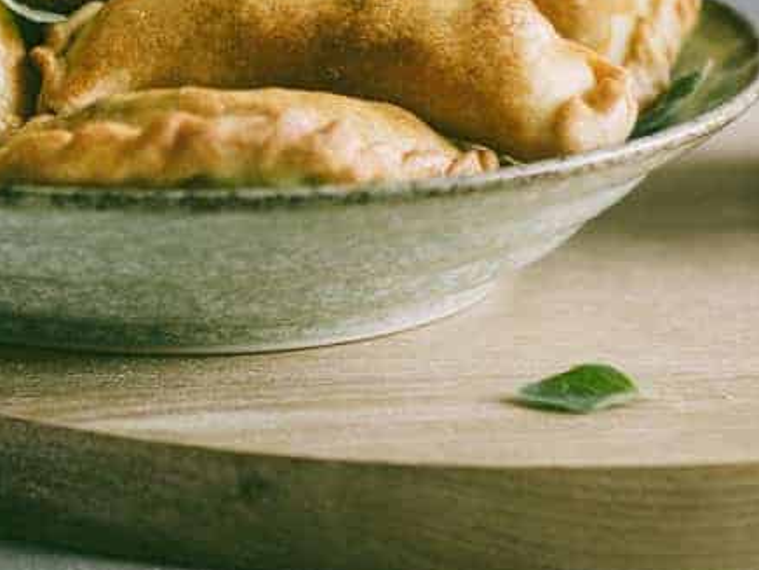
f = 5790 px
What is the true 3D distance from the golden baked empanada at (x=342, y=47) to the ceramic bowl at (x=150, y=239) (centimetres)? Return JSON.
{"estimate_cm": 5.0}
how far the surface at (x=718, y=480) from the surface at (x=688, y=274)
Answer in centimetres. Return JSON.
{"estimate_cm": 10.0}
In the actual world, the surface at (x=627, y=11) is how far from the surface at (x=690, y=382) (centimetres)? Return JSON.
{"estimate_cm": 7.2}
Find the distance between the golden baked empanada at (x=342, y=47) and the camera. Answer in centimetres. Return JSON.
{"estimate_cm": 91.7}
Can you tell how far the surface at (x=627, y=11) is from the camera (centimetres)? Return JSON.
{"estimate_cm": 96.8}
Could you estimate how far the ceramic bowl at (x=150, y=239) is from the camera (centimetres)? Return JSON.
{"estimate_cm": 89.1}
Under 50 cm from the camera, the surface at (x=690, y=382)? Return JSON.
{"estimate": false}
